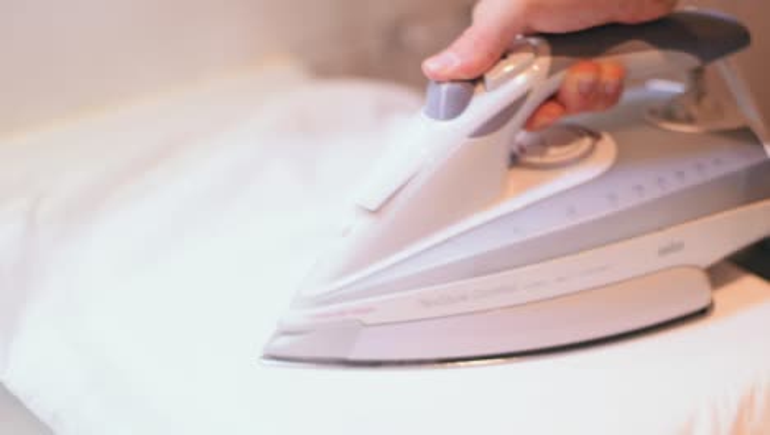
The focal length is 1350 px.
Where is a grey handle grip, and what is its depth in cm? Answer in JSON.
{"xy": [612, 43], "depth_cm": 68.0}
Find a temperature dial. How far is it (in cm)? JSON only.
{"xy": [555, 147], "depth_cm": 70.2}
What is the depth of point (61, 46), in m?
0.89
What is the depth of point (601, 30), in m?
0.69
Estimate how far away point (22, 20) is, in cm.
86.0
